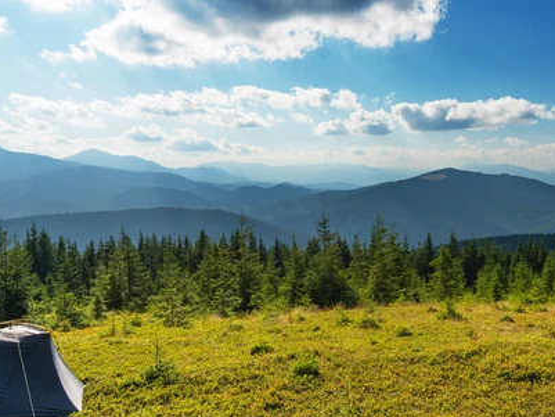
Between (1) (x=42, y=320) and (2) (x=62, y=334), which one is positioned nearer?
(2) (x=62, y=334)

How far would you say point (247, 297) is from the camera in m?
39.5

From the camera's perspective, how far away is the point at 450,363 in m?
14.1

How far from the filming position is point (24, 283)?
3534cm

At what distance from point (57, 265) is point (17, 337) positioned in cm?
7525

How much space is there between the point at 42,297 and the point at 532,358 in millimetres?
49790

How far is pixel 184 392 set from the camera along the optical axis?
12.9m

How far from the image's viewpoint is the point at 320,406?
37.9ft

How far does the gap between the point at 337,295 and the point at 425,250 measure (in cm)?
5045

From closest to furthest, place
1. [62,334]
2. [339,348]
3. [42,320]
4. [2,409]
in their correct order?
1. [2,409]
2. [339,348]
3. [62,334]
4. [42,320]

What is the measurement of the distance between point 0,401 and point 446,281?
4394cm

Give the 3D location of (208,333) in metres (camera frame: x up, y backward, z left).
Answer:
(-7.18, -21.86, 3.94)

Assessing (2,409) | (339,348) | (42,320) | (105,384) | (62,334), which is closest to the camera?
(2,409)

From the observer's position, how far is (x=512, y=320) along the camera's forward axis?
68.5 feet

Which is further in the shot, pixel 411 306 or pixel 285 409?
pixel 411 306

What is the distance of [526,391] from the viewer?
11.9m

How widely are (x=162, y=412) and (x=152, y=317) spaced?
2151 cm

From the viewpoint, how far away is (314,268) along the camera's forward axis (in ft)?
117

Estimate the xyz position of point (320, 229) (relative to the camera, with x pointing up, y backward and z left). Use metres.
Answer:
(-3.24, -56.69, -6.32)

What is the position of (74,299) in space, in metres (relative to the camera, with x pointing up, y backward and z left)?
(-8.64, -35.91, 18.95)

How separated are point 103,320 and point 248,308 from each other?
44.6ft

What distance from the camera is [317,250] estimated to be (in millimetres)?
62870

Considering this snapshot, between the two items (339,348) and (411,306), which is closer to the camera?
(339,348)
